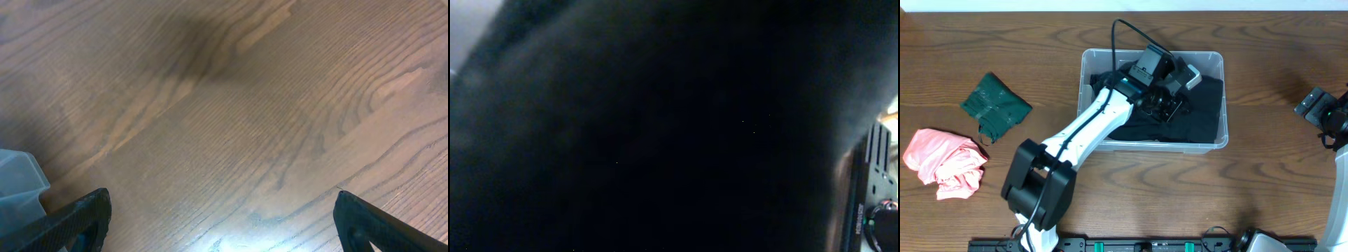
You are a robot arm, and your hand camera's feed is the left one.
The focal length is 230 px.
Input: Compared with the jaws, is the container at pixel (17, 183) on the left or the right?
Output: left
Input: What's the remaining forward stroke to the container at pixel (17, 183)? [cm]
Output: 17.0
